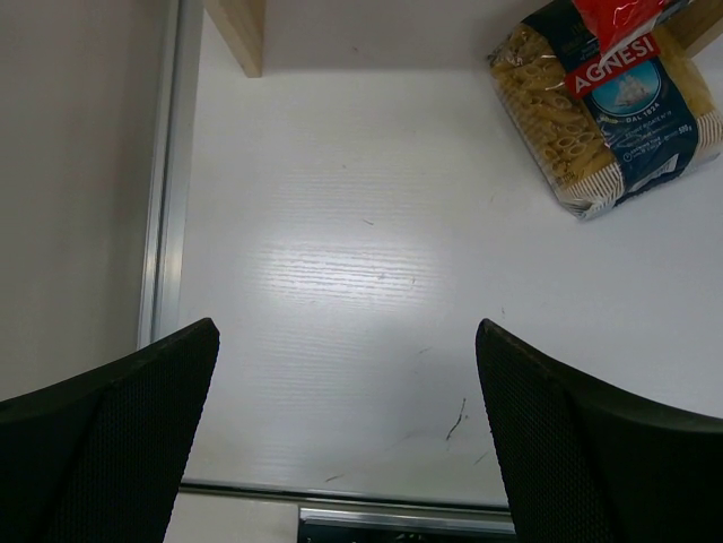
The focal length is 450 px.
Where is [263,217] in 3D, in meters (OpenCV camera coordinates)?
(-0.092, -0.055, 0.419)

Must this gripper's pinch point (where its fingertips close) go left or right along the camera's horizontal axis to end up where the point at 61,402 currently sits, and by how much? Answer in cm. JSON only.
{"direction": "left", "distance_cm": 4.8}

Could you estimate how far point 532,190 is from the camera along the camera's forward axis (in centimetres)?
40.5

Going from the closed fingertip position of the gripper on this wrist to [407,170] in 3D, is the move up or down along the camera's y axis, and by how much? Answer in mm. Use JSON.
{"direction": "up", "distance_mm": 115}

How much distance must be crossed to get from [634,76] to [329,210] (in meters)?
0.27

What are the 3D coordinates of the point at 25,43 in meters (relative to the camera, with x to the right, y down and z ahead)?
(-0.348, -0.240, 0.455)

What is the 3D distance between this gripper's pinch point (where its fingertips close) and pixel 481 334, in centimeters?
4.5

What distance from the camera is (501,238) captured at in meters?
0.40

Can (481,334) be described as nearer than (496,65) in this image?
Yes

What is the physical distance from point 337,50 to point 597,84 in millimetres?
234

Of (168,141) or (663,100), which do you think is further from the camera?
(168,141)

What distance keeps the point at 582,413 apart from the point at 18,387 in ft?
1.71

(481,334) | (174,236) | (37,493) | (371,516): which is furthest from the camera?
(174,236)

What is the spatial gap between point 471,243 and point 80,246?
0.38 meters

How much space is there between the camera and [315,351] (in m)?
0.41

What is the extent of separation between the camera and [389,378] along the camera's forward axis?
0.40m

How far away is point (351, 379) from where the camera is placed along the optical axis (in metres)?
0.40

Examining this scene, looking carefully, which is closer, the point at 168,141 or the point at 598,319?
the point at 598,319

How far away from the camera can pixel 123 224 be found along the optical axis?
0.44 metres

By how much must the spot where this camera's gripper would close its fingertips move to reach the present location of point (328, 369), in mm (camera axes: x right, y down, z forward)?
(-24, 69, 255)

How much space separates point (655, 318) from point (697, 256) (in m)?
0.07

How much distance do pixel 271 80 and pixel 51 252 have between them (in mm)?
278

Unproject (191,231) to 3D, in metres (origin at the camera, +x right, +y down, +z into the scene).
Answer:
(-0.163, -0.042, 0.424)

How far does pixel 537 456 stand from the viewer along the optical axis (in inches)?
3.74

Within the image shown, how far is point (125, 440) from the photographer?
91 millimetres

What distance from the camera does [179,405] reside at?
0.385 feet

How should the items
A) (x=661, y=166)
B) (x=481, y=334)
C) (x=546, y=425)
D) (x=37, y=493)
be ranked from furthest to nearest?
(x=661, y=166) > (x=481, y=334) > (x=546, y=425) > (x=37, y=493)
